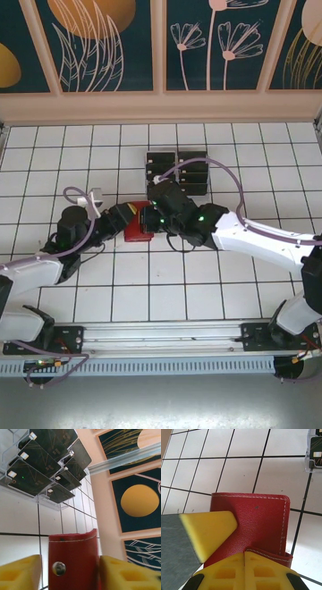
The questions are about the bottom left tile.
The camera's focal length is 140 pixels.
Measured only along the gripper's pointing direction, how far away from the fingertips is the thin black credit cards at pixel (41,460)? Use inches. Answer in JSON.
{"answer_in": 6.8}
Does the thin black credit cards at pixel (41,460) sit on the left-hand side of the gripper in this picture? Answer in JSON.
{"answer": true}
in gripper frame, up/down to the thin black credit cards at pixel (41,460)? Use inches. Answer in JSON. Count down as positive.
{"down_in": -2.0}
